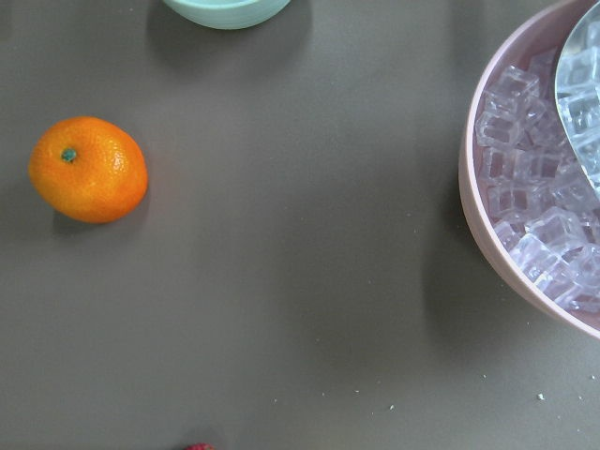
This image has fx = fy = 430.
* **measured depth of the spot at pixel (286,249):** 12.4 in
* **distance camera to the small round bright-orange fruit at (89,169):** 10.9 in
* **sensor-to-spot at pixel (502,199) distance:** 11.5 in
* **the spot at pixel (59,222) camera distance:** 12.9 in
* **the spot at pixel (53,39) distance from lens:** 14.2 in
